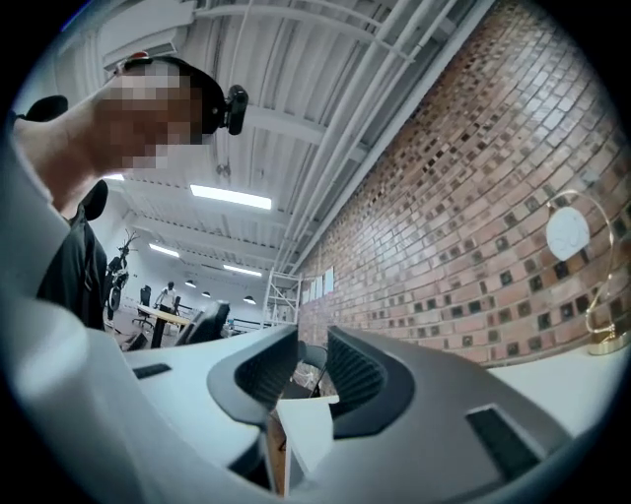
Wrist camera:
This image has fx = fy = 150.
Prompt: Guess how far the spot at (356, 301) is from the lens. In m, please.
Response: 1.121 m

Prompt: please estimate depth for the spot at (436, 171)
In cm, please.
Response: 63.9 cm

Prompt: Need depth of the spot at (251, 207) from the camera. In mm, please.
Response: 2704 mm

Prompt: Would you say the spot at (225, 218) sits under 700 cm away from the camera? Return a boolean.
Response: True

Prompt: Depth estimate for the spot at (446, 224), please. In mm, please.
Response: 564 mm

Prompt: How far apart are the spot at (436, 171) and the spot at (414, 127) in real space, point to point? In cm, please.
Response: 52.6 cm

